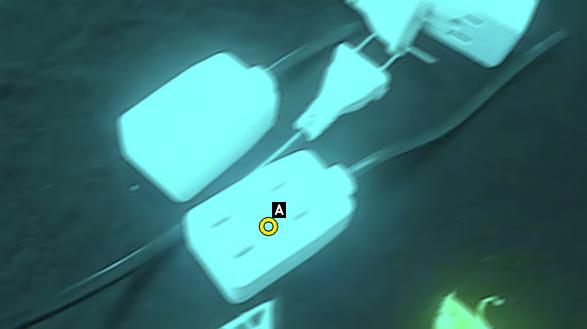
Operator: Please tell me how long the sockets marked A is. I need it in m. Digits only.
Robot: 0.057
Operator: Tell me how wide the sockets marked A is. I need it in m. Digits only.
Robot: 0.031
